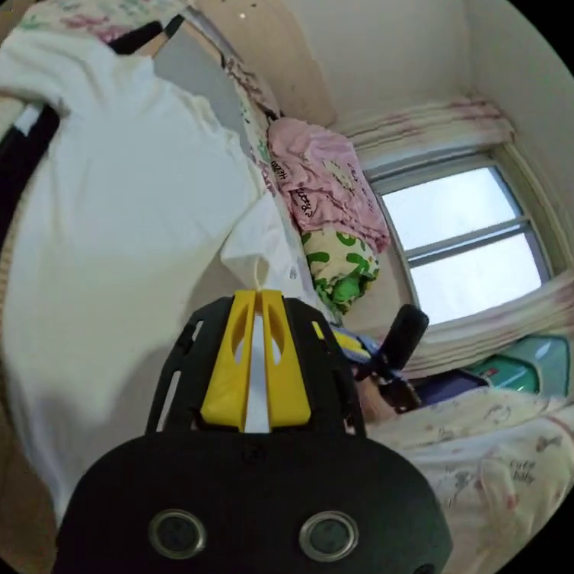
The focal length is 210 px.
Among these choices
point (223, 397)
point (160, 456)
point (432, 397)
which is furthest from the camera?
point (432, 397)

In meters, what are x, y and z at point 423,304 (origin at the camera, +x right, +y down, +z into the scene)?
(1.111, 0.142, 1.549)

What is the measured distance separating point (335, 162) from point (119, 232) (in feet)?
4.153

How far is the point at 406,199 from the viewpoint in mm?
1774

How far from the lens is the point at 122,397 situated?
0.137m

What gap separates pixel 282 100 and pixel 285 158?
4.130ft

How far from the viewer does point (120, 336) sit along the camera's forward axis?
15.3cm

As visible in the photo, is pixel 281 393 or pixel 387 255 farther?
pixel 387 255

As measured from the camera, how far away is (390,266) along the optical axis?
1582 mm

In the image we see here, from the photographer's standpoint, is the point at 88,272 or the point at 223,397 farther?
the point at 88,272

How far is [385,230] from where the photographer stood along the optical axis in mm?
1209

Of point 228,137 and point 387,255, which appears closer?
point 228,137

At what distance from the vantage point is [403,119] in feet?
4.864

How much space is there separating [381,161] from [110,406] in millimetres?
2124

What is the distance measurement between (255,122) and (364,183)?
2.525 ft

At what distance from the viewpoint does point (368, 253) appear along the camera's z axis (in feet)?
3.668

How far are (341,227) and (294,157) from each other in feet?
1.369

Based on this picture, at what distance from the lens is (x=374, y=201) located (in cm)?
124.2

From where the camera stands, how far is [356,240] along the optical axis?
1.071 meters

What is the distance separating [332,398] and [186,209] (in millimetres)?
310

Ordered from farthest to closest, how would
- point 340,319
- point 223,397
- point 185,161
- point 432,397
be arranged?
point 340,319, point 432,397, point 185,161, point 223,397

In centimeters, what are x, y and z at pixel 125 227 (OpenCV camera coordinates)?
(-17.0, -6.5, 18.1)

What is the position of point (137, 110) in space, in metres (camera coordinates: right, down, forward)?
(-0.218, -0.274, 0.203)
